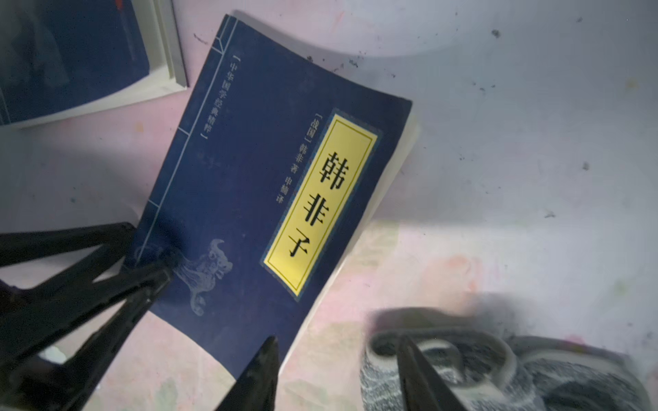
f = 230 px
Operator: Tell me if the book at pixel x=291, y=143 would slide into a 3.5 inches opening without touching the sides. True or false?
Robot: False
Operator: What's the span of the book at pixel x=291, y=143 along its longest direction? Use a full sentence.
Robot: Tip to tip, the book at pixel x=291, y=143 measures about 19.7 centimeters.
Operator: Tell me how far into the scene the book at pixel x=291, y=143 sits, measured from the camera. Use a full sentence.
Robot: Measured from the camera, the book at pixel x=291, y=143 is 14.4 centimeters away.
